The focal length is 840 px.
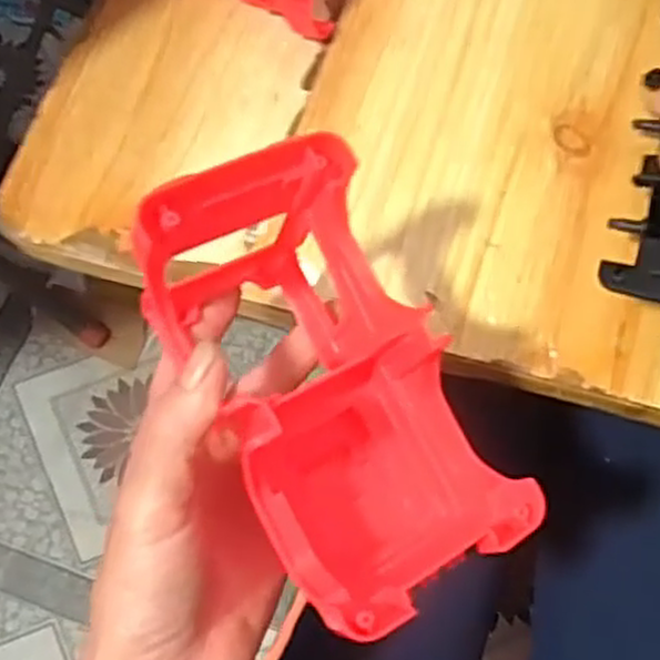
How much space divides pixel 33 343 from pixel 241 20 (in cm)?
63.6

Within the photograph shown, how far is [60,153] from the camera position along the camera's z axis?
43.7 centimetres

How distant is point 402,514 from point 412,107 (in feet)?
0.693

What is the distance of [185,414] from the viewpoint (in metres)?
0.265

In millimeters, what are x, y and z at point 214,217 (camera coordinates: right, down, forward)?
(-39, -39, 295)

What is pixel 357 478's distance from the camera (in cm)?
33.1

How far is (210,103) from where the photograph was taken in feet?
1.445

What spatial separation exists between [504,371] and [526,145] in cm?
11.6

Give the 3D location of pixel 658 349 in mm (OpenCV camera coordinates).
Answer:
(147, 9, 367)

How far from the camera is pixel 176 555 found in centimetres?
27.4

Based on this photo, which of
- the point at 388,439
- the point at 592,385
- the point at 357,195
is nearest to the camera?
the point at 388,439

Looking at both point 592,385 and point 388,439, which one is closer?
point 388,439

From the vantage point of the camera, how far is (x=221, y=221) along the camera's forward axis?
30.0cm

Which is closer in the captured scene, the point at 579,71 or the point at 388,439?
the point at 388,439

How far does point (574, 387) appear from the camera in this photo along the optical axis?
0.367 m

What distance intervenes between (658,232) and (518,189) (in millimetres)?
75

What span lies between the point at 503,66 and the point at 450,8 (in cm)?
4.6

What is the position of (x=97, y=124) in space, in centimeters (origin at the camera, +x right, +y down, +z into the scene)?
(-11.8, -10.5, 44.1)

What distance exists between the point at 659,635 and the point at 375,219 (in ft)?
0.826

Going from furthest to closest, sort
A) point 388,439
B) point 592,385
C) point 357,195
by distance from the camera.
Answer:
point 357,195, point 592,385, point 388,439

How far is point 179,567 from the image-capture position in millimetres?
275

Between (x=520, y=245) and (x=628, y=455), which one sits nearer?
(x=520, y=245)

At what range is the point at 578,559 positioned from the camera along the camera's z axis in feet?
1.457
